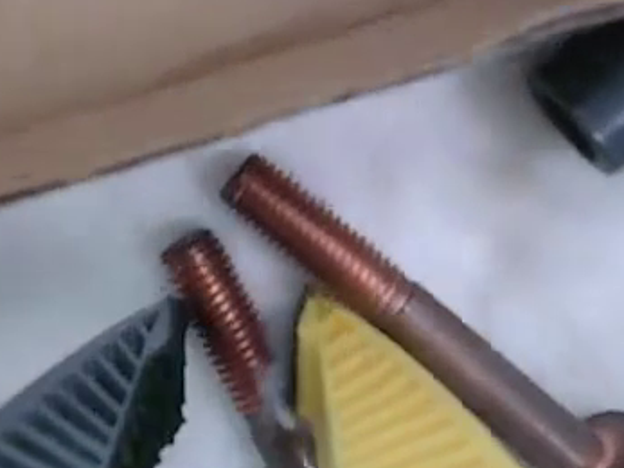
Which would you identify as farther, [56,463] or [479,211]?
[479,211]

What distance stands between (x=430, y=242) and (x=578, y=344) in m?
0.03

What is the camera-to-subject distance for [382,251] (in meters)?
0.12

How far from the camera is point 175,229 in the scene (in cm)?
12.1

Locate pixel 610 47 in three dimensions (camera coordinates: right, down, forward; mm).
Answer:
(38, -24, 107)

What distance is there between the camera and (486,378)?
12.0 centimetres

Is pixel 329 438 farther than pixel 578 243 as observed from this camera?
No

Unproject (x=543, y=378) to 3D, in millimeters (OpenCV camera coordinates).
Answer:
(36, 22, 132)

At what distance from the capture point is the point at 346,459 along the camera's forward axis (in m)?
0.10

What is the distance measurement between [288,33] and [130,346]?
5.0 centimetres

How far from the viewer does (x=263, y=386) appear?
0.12 meters

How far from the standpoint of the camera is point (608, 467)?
121 millimetres

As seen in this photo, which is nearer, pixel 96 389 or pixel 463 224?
pixel 96 389

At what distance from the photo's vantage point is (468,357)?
12.0 cm

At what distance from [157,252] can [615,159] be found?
0.07 m

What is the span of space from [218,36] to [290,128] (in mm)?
17

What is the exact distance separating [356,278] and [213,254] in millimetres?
21

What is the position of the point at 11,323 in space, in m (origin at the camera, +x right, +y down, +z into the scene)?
(-0.046, 0.014, 0.123)

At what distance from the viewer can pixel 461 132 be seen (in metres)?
0.12

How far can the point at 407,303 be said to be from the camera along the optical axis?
0.386 ft

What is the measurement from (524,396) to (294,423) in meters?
0.03
